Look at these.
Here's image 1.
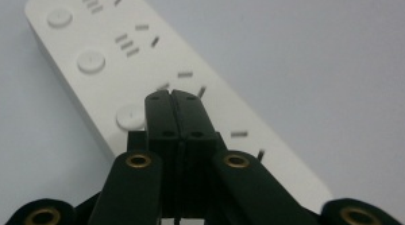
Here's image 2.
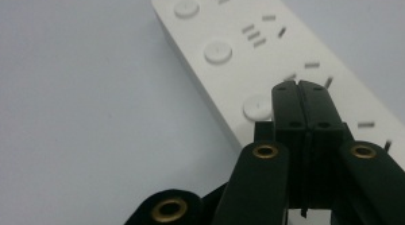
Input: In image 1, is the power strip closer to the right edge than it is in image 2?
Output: no
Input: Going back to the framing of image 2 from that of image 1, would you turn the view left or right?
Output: left
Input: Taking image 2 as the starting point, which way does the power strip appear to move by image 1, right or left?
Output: left
